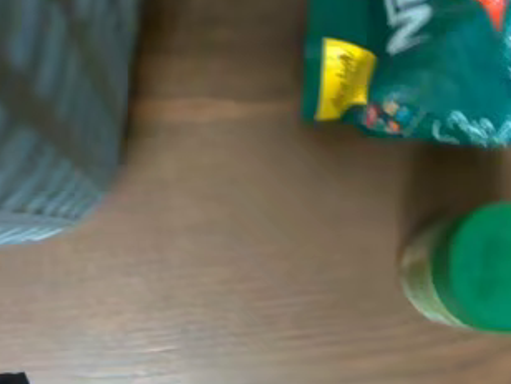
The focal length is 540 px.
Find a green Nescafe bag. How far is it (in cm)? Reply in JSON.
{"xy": [470, 52], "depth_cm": 29.0}
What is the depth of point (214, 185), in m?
0.33
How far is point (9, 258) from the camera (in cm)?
30.5
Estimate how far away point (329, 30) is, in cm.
32.7
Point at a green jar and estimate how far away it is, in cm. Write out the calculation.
Pixel: (485, 263)
Endpoints: (484, 206), (484, 329)
Apparent size = 329 - 206 = 123 px
True size ~ 6.1 cm
Depth = focal length * true size / apparent size = 540 * 6.1 / 123 = 26.8 cm
